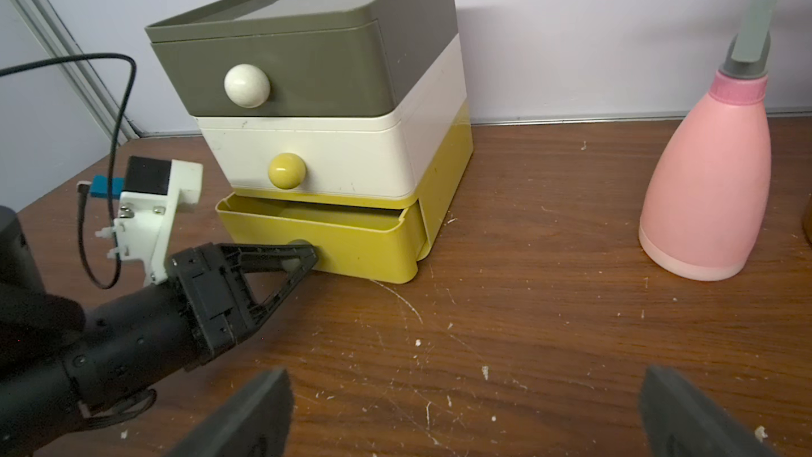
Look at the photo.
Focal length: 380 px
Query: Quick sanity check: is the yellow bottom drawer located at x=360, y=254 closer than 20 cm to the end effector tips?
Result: No
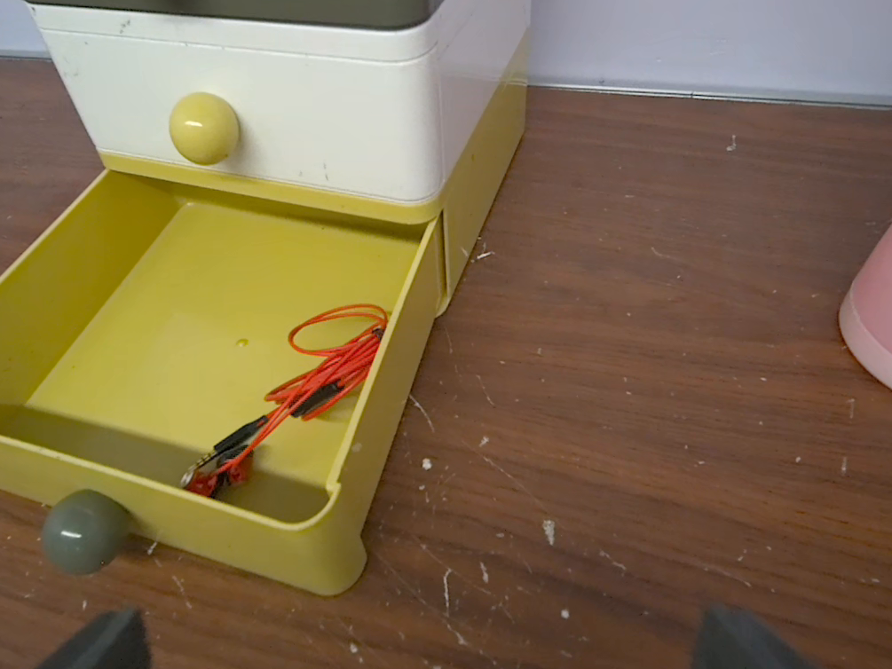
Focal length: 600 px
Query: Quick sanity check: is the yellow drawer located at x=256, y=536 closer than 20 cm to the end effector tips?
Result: Yes
